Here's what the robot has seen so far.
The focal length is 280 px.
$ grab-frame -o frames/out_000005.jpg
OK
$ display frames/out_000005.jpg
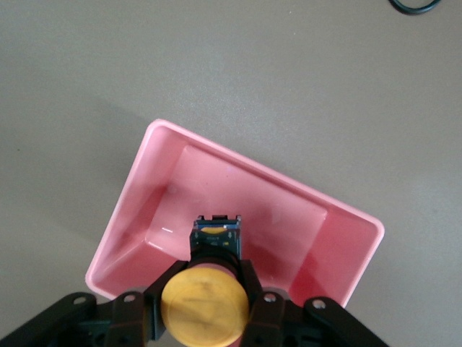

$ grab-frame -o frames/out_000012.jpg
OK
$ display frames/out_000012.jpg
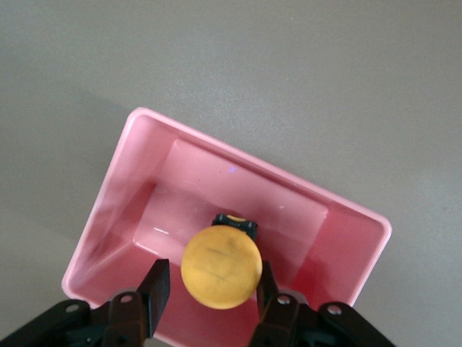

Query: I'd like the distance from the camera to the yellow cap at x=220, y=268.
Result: 141 millimeters.
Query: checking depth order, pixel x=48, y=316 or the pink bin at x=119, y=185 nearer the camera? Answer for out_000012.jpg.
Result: Pixel x=48, y=316.
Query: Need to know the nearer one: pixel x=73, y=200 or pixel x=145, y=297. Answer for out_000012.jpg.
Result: Pixel x=145, y=297.
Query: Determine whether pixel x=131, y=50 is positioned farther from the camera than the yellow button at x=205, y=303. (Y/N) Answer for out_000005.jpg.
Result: Y.
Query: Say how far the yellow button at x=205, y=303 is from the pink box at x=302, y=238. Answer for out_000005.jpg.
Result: 131 millimeters.
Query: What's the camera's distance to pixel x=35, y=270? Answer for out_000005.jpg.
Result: 236 millimeters.
